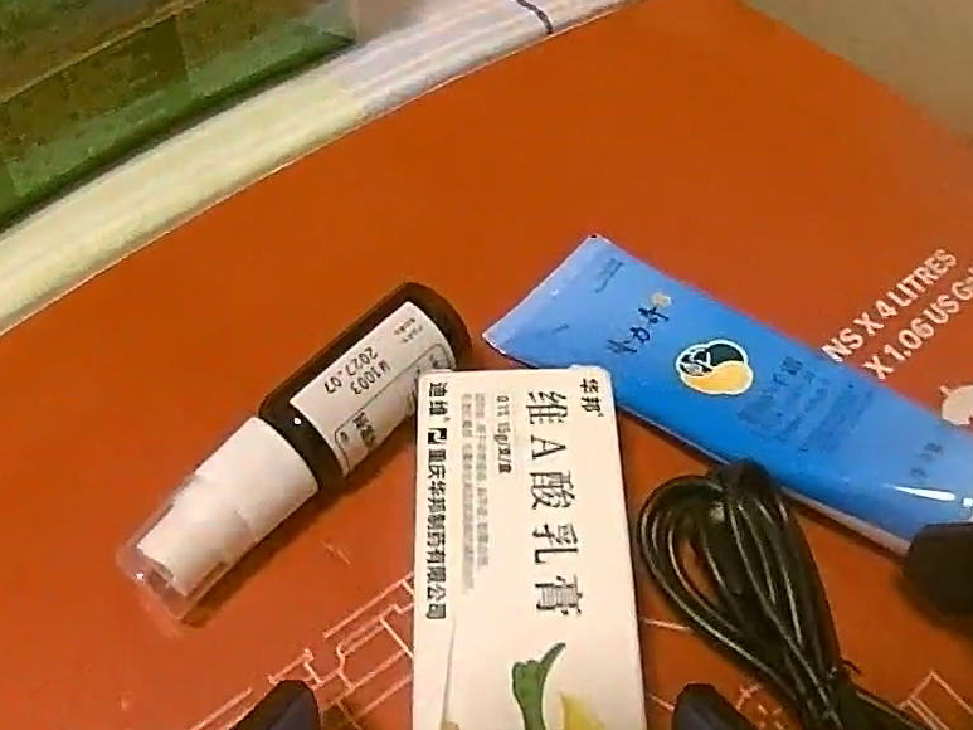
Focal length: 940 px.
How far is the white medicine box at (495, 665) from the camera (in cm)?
16.1
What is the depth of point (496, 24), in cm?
29.8
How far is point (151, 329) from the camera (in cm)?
23.1
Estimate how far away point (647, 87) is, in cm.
28.3
